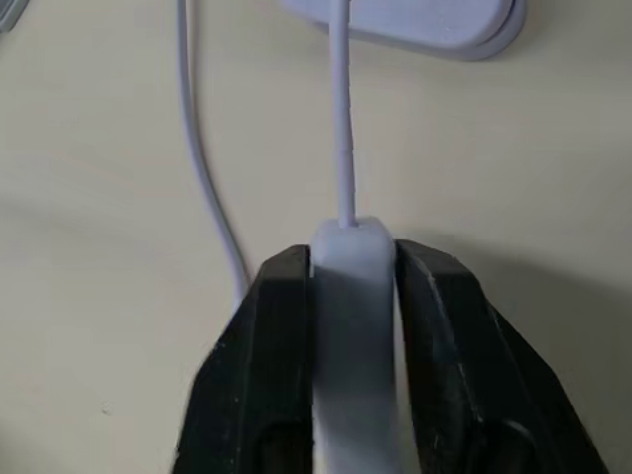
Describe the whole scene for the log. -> Two black gripper fingers hold a long white piece with a cord coming out of its far end, over a pale cream surface. Another white cord runs down the left side. A white rounded object is cut off by the top edge, and a bit of something grey shows in the top-left corner.
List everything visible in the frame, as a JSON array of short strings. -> ["black gripper fingers", "white block-shaped piece with a cord", "second white cord", "white rounded object at the top edge", "small grey object in the top-left corner", "pale work surface"]
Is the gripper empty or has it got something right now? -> It's got something: a white piece is between the fingers.
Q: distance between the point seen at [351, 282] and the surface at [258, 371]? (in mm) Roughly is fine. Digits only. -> 25
